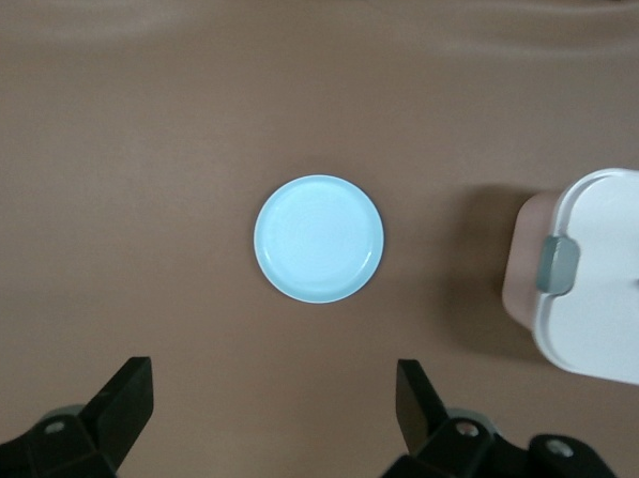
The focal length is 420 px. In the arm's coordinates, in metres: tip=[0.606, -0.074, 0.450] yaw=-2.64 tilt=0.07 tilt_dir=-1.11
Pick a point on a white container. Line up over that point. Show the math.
White container: pixel (571, 284)
Spot straight below the gripper: (293, 261)
Gap right in the picture ≈ 0.315 m
Gap up in the picture ≈ -0.019 m
Picture right, in the arm's axes = (cos(yaw), sin(yaw)) = (cos(-2.64), sin(-2.64)) = (-0.877, -0.481)
Picture up, in the arm's axes = (-sin(yaw), cos(yaw)) = (0.481, -0.877)
Move = gap right × picture right + gap up × picture up = 0.315 × (-0.877, -0.481) + (-0.019) × (0.481, -0.877) = (-0.285, -0.135) m
Target = tip + move = (0.606, -0.074) + (-0.285, -0.135) = (0.321, -0.209) m
Length of the move = √((-0.285)² + (-0.135)²) = 0.315 m
Already lined up (within 0.02 m)? 0.315 ≥ 0.02, so no
